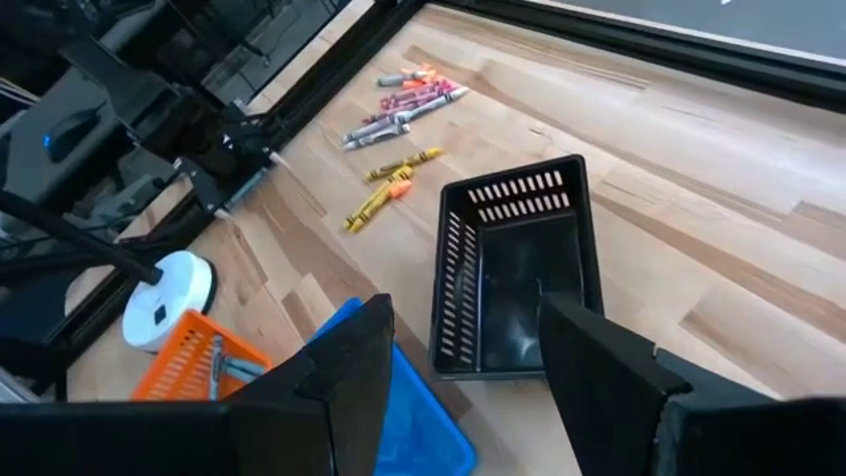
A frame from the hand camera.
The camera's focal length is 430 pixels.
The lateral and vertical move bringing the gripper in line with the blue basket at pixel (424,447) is 0.6in left and 7.7in down.
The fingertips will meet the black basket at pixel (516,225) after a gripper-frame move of 2.4in right, 2.5in down and 9.8in forward.
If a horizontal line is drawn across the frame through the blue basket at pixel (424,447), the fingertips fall above it.
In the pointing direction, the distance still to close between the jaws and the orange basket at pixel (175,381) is 9.8in.
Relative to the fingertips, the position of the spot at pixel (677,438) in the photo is lower.
